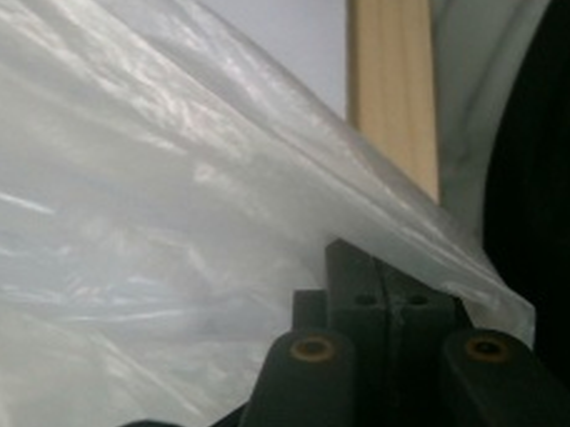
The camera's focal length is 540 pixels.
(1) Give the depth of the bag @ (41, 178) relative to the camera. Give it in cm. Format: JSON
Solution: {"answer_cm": 11.9}
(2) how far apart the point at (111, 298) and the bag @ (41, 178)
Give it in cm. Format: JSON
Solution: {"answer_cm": 3.0}
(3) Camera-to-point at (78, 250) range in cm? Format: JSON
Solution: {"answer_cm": 12.3}
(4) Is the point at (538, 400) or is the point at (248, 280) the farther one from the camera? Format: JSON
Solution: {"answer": "point at (248, 280)"}
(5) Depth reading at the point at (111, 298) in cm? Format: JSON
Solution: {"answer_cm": 12.3}
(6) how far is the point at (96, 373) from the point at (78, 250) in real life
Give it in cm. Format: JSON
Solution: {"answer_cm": 2.7}
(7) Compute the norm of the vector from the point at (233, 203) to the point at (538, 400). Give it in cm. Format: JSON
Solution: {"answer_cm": 7.4}
